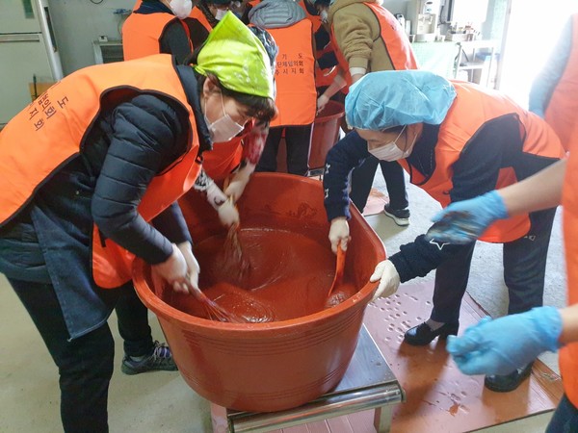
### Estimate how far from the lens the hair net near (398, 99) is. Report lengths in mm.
1827mm

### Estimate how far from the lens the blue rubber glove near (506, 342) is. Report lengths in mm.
1285mm

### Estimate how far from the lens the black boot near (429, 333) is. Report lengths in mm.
2447mm

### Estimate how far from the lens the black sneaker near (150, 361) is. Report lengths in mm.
2406mm

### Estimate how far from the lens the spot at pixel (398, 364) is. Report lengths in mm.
2393mm

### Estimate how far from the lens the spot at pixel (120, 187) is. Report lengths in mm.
1529mm

